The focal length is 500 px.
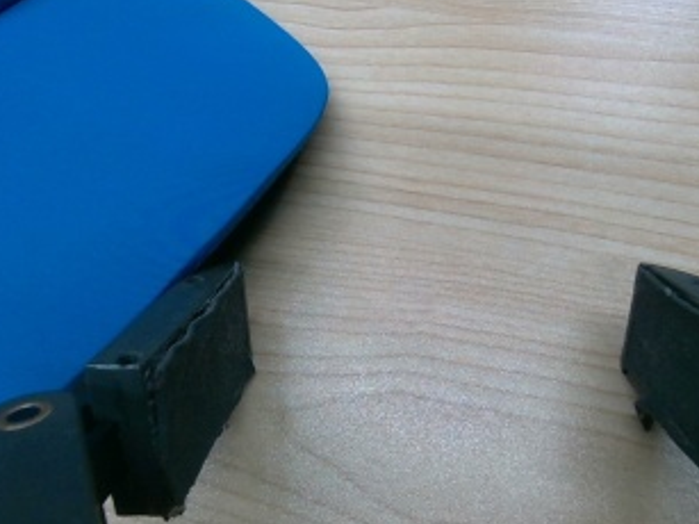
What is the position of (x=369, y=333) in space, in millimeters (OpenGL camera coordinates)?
(5, -16, -109)

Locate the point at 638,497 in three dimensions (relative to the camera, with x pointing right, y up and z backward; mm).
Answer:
(54, -44, -88)

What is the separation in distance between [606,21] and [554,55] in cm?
2.4

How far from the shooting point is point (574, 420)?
3.78 inches

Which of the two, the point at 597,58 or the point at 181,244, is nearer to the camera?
the point at 181,244

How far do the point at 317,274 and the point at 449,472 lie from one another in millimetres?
52

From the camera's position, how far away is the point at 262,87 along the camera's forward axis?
12.0 cm

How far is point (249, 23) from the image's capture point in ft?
0.426

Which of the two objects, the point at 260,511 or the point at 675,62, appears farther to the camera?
the point at 675,62

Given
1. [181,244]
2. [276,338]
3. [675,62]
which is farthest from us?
[675,62]

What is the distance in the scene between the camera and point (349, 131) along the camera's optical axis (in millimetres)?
137

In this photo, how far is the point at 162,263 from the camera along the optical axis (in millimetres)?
86

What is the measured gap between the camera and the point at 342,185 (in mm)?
128

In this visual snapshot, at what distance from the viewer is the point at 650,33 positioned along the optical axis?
14.5cm

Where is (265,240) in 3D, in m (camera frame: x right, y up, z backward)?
(-0.020, 0.005, -0.123)

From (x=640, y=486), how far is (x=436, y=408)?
0.041 metres

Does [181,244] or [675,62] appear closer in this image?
[181,244]

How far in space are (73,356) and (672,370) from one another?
9.3cm

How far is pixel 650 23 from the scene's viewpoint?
0.481 ft

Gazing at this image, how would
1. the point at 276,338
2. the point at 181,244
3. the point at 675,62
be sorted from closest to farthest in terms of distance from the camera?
the point at 181,244 → the point at 276,338 → the point at 675,62

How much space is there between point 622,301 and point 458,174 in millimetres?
50

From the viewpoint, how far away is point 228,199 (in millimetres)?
102

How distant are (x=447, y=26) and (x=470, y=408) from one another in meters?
0.118
